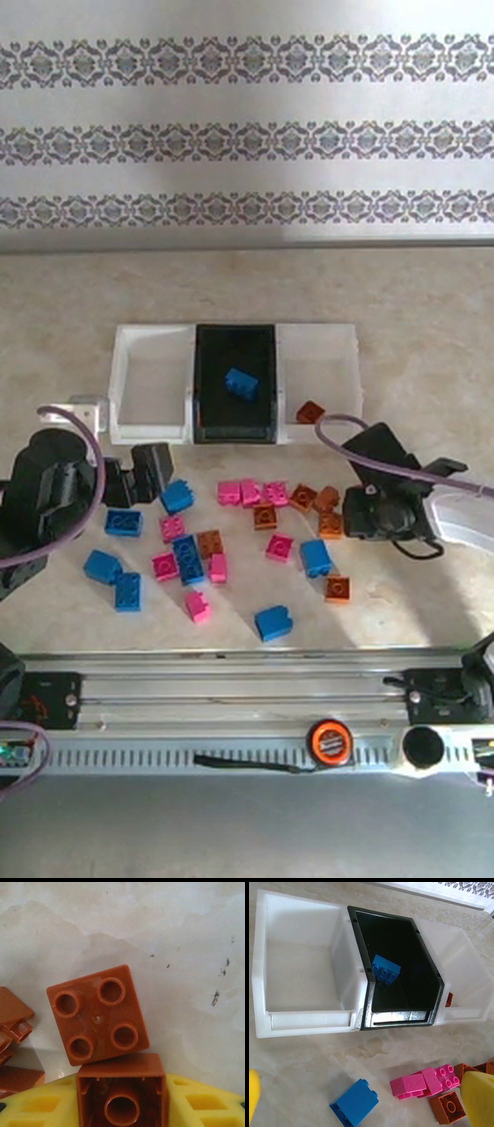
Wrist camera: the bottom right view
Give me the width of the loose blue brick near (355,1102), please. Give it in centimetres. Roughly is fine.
around 3 cm
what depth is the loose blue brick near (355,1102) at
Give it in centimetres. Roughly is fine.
around 21 cm
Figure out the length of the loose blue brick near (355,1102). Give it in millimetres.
around 49 mm
